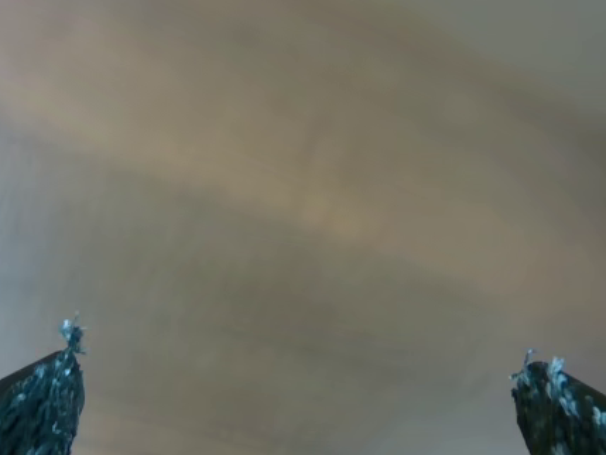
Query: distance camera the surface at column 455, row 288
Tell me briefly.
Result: The estimated depth of the surface at column 455, row 288 from the camera is 272 millimetres.
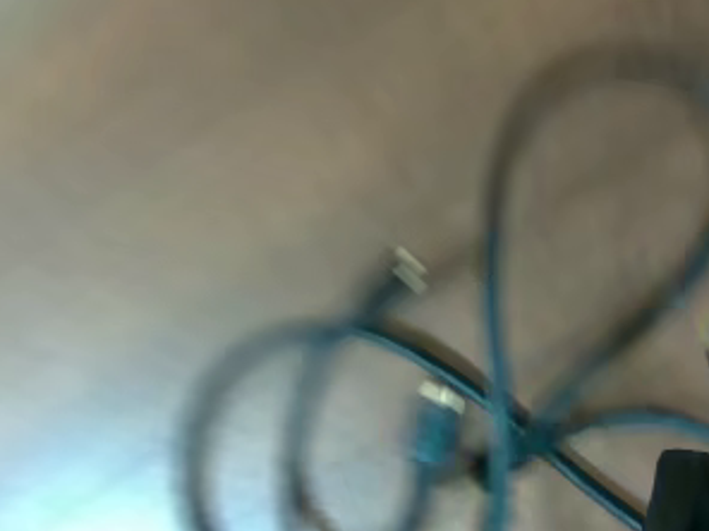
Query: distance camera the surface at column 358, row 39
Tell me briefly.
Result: The estimated depth of the surface at column 358, row 39 from the camera is 328 millimetres.
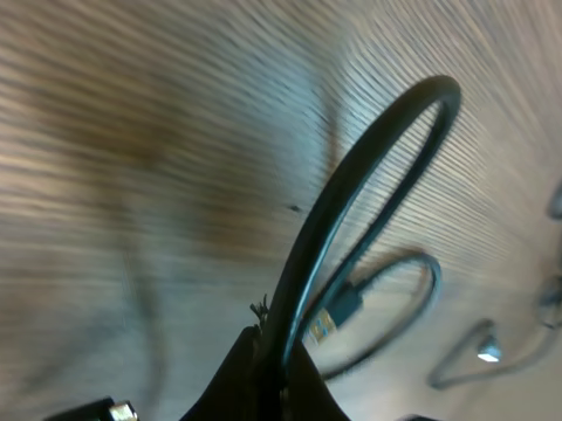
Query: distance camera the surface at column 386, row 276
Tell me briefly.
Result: The estimated depth of the surface at column 386, row 276 from the camera is 217 millimetres.
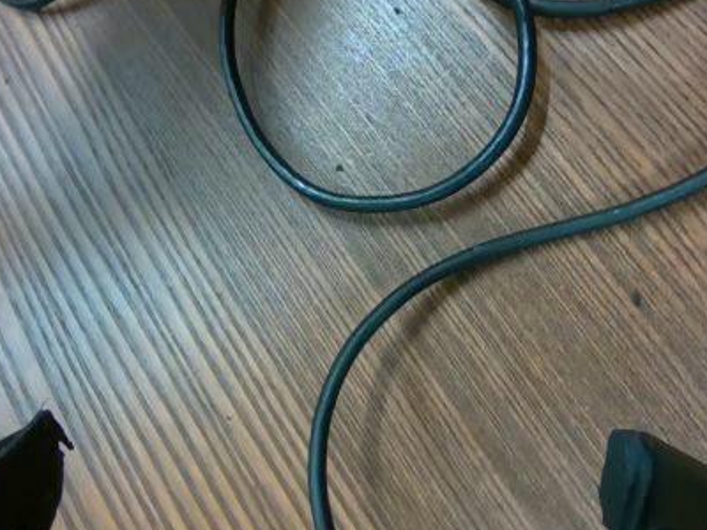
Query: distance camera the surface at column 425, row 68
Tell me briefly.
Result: The estimated depth of the surface at column 425, row 68 from the camera is 197 millimetres.
